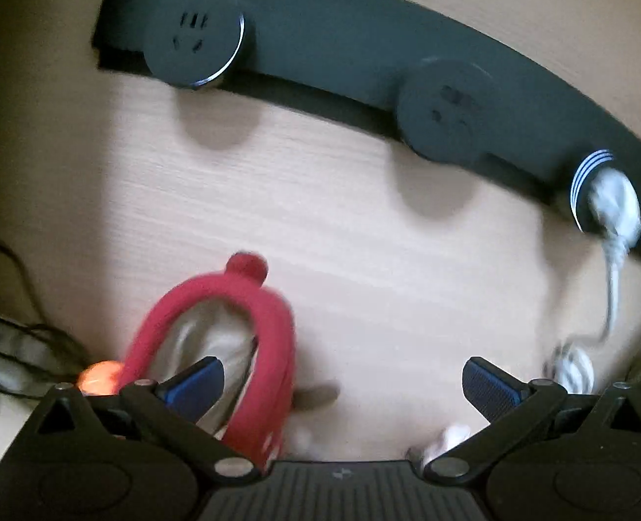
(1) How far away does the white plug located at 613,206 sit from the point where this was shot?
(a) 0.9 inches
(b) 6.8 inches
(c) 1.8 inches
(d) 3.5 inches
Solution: b
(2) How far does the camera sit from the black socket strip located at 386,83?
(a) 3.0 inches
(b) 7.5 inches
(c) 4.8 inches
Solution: b
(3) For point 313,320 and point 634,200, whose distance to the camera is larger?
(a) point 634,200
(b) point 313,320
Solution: b
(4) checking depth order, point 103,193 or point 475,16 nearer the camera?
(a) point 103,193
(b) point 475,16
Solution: b
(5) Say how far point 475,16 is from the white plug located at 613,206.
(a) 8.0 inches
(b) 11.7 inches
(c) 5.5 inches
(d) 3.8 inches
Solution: c
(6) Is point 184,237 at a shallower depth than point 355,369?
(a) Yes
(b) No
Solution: a
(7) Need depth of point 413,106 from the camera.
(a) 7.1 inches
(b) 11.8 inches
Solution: a
